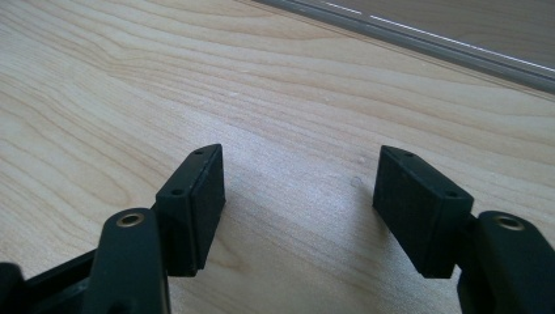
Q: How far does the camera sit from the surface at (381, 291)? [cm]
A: 9.4 cm
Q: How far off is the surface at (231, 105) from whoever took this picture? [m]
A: 0.132 m
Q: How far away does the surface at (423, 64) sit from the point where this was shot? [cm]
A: 14.5 cm
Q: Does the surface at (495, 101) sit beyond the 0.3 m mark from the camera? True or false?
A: False
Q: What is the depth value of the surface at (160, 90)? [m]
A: 0.136 m
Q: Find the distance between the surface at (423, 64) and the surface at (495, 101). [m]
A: 0.037 m
